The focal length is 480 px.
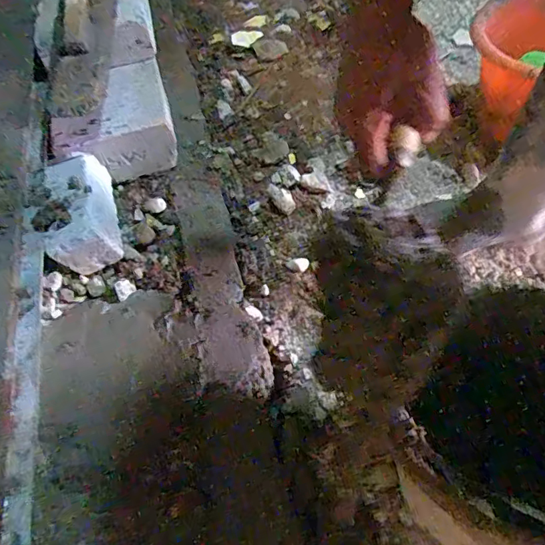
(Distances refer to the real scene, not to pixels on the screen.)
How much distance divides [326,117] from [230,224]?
1.024ft

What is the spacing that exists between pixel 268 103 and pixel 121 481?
717 mm

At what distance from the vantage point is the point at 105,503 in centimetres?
55.1

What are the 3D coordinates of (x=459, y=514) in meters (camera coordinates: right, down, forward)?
(0.204, 0.265, 0.525)

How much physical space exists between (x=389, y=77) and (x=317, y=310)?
1.960 feet

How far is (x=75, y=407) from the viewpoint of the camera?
61.0 centimetres

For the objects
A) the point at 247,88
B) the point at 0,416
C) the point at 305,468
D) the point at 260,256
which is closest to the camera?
the point at 0,416

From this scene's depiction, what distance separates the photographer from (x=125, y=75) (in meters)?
0.817

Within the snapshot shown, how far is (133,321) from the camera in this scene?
68.1cm

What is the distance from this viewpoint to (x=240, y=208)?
797mm

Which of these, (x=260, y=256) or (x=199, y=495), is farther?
(x=260, y=256)

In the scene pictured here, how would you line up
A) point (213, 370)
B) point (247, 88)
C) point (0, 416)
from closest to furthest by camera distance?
point (0, 416)
point (213, 370)
point (247, 88)

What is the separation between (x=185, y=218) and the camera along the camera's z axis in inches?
30.70

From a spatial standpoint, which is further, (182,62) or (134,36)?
(182,62)

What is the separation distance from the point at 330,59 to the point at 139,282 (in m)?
0.649

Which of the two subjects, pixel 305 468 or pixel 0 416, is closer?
pixel 0 416

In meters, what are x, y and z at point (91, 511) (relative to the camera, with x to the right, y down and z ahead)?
(-0.206, 0.272, 0.545)

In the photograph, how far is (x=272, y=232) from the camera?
778mm

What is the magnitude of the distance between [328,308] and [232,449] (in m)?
0.238

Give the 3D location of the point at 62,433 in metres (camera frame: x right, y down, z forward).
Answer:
(-0.258, 0.198, 0.589)

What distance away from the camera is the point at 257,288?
72.9 centimetres

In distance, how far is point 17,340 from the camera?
1.849 feet

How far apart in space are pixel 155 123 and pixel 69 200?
196 mm
